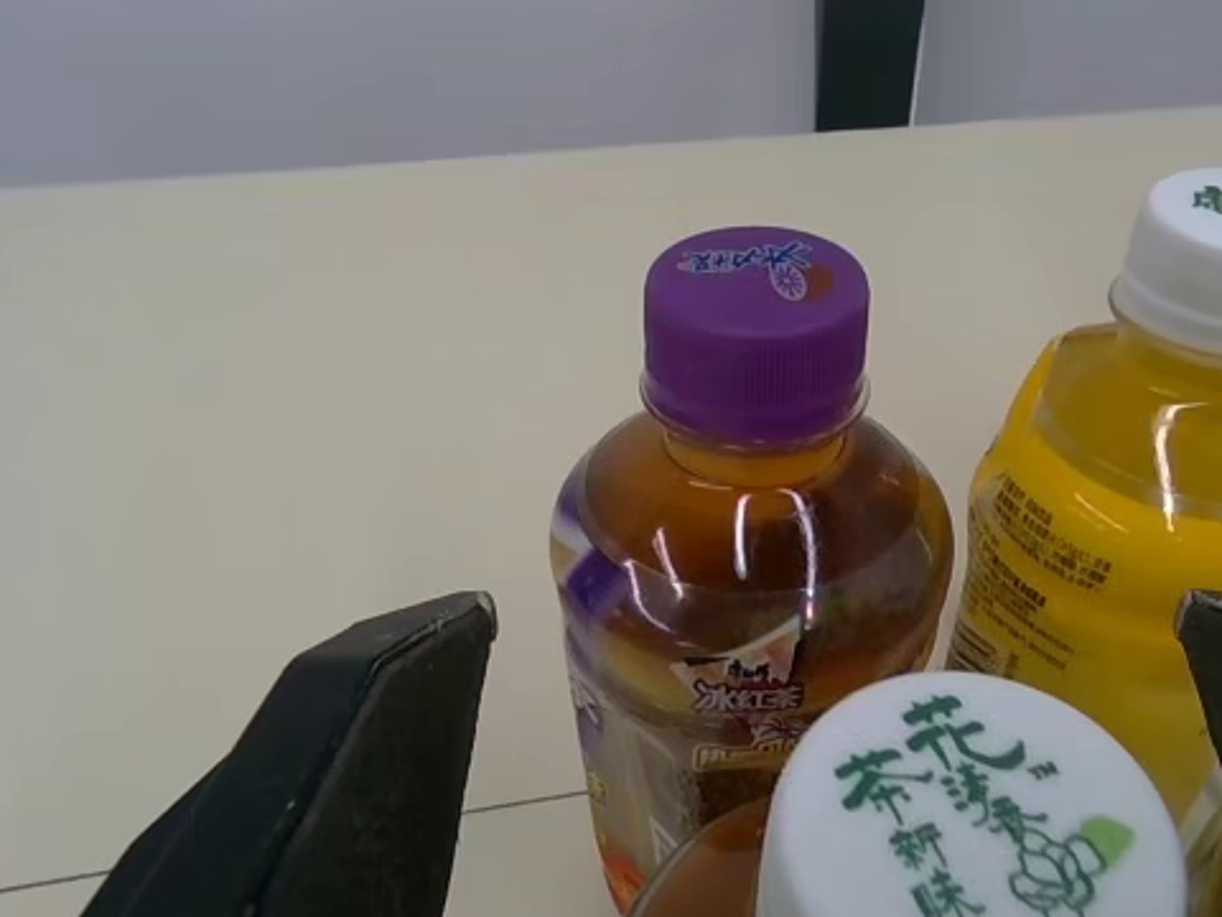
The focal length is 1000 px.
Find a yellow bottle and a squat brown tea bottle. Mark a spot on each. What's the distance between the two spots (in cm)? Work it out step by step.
Yellow bottle: at (1182, 490), depth ≈ 14.5 cm
Squat brown tea bottle: at (752, 531), depth ≈ 13.9 cm
Gap in the image plane ≈ 6.3 cm
Depth gap = 14.5 - 13.9 = 0.6 cm
Total distance = sqrt(gap in the image plane^2 + depth gap^2) = sqrt(6.3^2 + 0.6^2) = 6.3 cm
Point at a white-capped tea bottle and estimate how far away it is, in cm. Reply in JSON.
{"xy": [968, 900], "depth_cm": 6.3}
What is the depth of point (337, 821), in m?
0.065
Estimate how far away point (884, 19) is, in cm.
63.4
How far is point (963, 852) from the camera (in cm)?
6.6
